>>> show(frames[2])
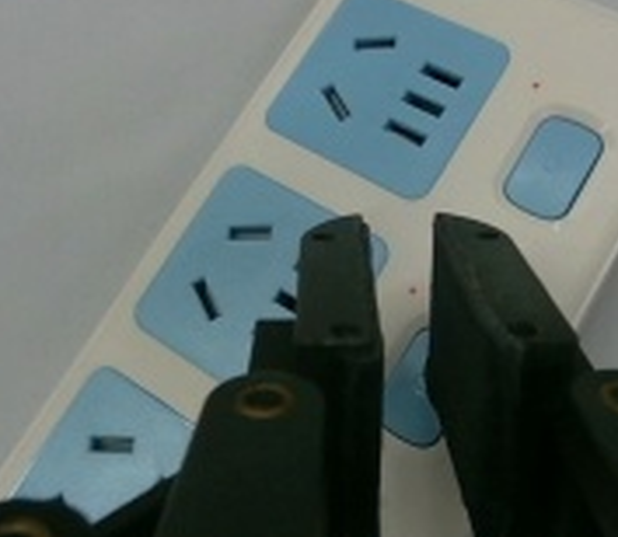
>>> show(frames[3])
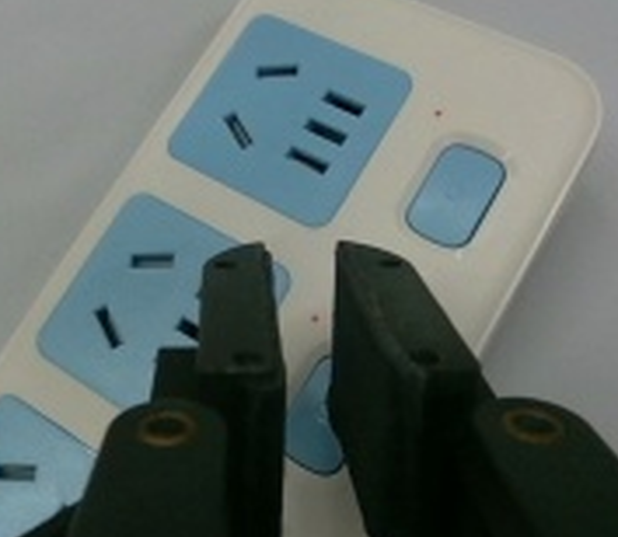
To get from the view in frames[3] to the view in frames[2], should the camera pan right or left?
left
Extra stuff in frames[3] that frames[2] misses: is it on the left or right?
right
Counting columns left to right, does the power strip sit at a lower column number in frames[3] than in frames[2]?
yes
